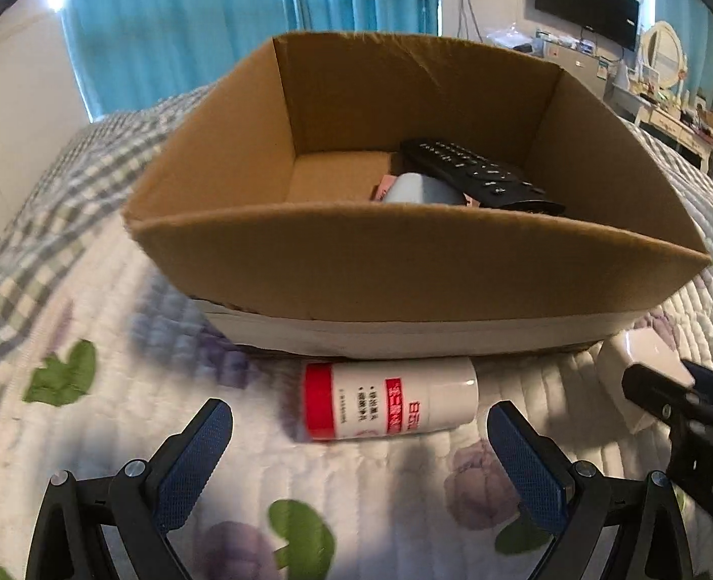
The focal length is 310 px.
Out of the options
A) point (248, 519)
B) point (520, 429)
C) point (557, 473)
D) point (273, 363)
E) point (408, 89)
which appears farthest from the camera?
point (408, 89)

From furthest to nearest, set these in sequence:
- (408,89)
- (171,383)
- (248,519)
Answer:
(408,89) > (171,383) > (248,519)

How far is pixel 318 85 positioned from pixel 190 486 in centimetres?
23.7

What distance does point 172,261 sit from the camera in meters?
0.072

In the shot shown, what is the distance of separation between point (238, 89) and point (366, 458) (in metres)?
0.185

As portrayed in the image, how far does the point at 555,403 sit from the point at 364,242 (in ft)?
0.464

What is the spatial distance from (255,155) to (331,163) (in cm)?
9.0

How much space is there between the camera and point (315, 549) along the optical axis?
0.093 metres

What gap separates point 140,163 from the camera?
0.203 m

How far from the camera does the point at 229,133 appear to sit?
12.1 cm

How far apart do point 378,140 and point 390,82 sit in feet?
0.174

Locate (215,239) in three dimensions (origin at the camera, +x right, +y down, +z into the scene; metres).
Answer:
(-0.033, -0.012, 0.066)

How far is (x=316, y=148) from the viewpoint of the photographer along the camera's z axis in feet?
0.775

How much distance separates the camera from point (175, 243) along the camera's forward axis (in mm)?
67

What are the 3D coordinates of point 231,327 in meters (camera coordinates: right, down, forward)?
(-0.048, 0.014, 0.112)

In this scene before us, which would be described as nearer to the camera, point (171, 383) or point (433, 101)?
point (171, 383)

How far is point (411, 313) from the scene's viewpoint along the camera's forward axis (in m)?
0.095

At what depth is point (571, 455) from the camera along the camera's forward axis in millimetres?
114

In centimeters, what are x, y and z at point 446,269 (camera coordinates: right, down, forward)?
(2.3, -0.5, 7.6)

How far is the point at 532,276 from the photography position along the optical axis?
0.255ft

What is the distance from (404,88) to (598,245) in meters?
0.186

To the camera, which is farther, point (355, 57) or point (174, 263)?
point (355, 57)

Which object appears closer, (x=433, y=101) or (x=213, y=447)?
(x=213, y=447)
